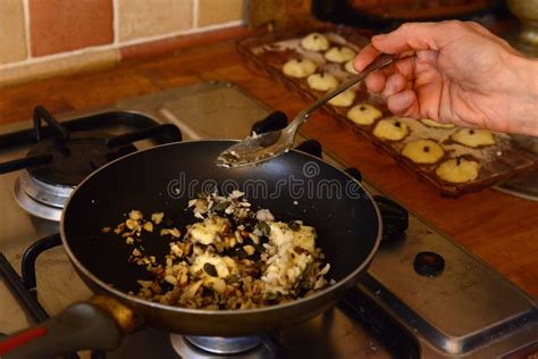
how long the baked pastry at x=473, y=138 in real life
(in mm)
It's about 43 millimeters long.

The cooked food in pan at x=226, y=257 — real length? (in mm)
Approximately 181 millimeters.

Which is closer to where the photo was taken from, the pan rim at x=212, y=311 or the baked pastry at x=473, y=138?
The closer one is the pan rim.

The golden brown cookie at x=457, y=170 vs the pan rim at x=212, y=311: which is larger in real life?
The pan rim is bigger.

